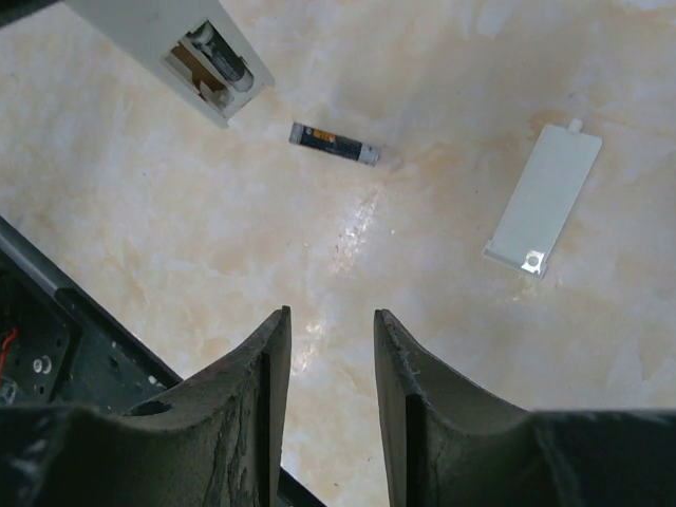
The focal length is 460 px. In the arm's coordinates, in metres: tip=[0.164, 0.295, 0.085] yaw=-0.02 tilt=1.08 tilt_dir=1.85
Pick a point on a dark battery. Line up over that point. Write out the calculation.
Dark battery: pixel (312, 137)
Spot straight below the gripper: (413, 319)
Offset right in the picture ≈ -0.034 m
Offset up in the picture ≈ 0.082 m
Picture right, in the arm's axes = (cos(yaw), sin(yaw)) = (cos(-0.02), sin(-0.02)) = (1.000, -0.020)
Picture up, in the arm's axes = (-sin(yaw), cos(yaw)) = (0.020, 1.000)
Move = offset right * picture right + offset up * picture up = -0.034 * (1.000, -0.020) + 0.082 * (0.020, 1.000) = (-0.032, 0.083) m
Target = tip + move = (0.164, 0.295) + (-0.032, 0.083) = (0.132, 0.378) m
Distance to move = sqrt((-0.032)^2 + 0.083^2) = 0.089 m
Already lined up (within 0.02 m)? 0.089 >= 0.02, so no
